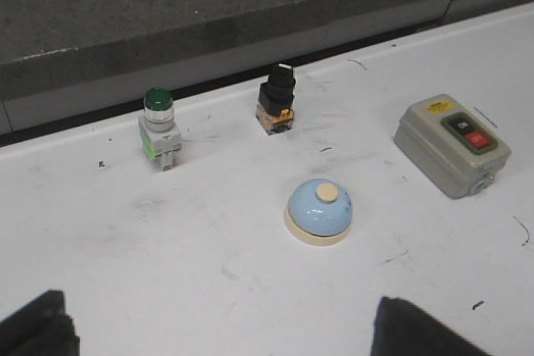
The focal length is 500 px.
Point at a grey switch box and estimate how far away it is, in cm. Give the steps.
Location: (459, 155)
Edges: (408, 109), (490, 182)
Apparent size = sqrt((490 - 408)**2 + (182 - 109)**2) = 110 px
True size ~ 10.9 cm
Depth = focal length * true size / apparent size = 500 * 10.9 / 110 = 49.5 cm
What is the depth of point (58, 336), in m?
0.10
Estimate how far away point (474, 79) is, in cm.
63.3
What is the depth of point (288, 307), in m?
0.42
